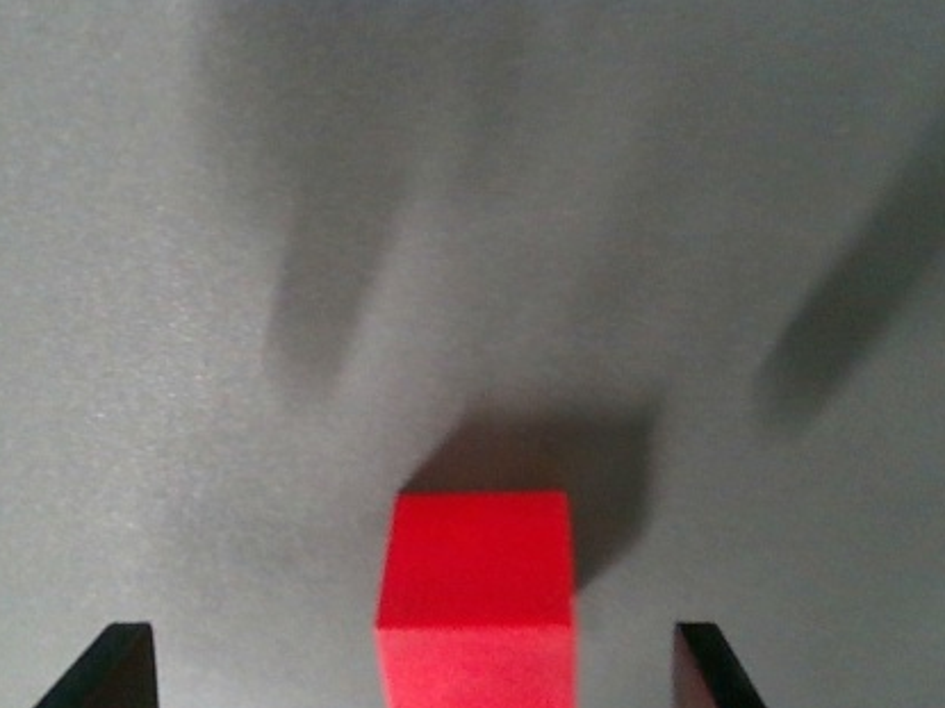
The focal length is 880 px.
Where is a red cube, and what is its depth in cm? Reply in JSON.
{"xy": [477, 604], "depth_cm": 14.9}
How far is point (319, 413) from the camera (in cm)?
16.4
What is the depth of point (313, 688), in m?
0.21
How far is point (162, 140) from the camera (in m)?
0.14
